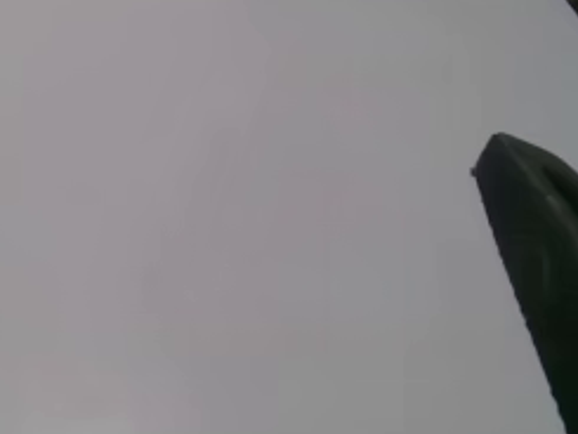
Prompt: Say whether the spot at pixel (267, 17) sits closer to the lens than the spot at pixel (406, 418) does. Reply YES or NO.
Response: NO

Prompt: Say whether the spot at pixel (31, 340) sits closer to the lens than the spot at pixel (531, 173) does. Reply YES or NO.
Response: NO

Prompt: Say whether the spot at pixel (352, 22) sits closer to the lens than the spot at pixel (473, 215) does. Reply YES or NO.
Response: NO

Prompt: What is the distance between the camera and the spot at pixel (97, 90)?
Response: ~357 mm

